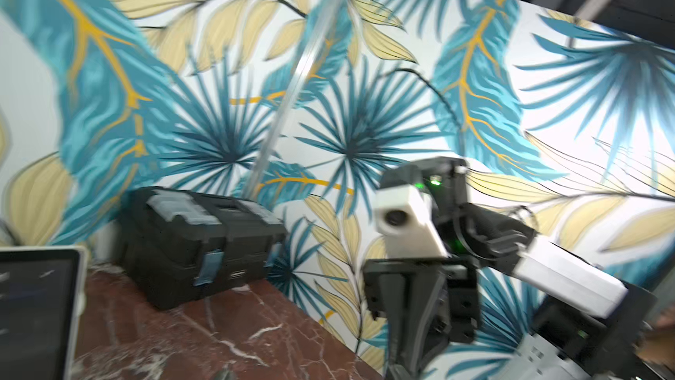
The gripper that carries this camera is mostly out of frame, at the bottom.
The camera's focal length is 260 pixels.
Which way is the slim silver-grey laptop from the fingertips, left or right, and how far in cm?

Left: 27.3 cm

